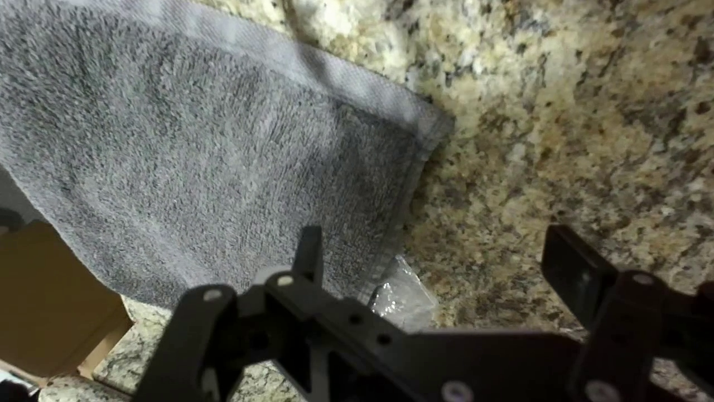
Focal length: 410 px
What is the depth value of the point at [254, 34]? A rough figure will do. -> roughly 21 cm
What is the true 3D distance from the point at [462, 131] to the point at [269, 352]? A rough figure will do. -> roughly 16 cm
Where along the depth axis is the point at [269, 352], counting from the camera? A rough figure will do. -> roughly 11 cm
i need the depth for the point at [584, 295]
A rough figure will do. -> roughly 13 cm
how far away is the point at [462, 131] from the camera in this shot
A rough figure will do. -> roughly 22 cm
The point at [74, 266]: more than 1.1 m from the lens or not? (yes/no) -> yes
